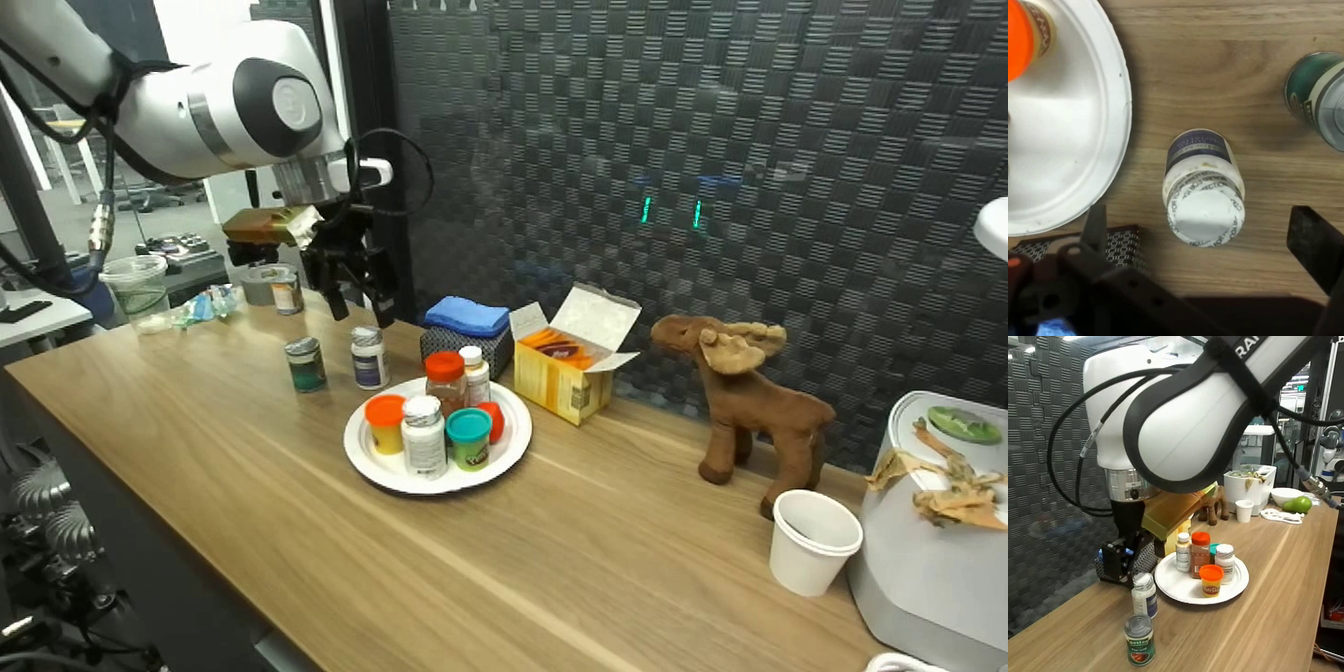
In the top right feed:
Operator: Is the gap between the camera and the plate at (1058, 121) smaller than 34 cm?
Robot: Yes.
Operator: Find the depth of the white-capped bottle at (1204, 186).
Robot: Approximately 16.9 cm.
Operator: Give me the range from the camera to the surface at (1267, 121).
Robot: Approximately 24.6 cm.
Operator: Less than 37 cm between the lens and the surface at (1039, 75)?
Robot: Yes.
